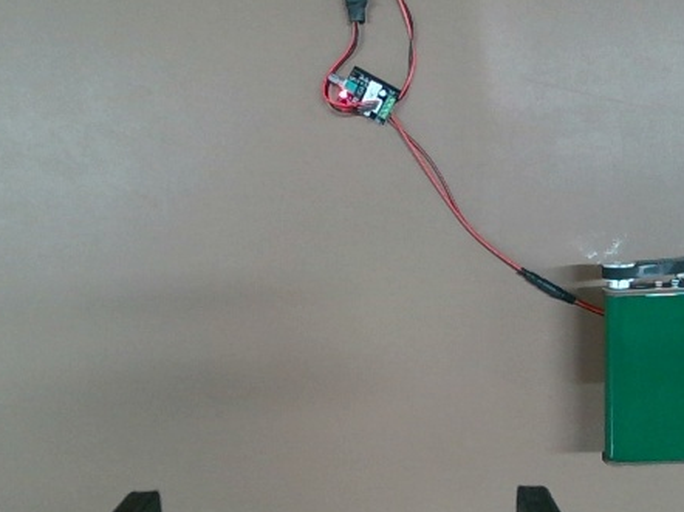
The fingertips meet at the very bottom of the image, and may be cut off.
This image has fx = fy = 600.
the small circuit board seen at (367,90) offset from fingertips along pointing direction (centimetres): 39.9
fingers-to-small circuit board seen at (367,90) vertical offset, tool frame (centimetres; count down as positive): -19.7
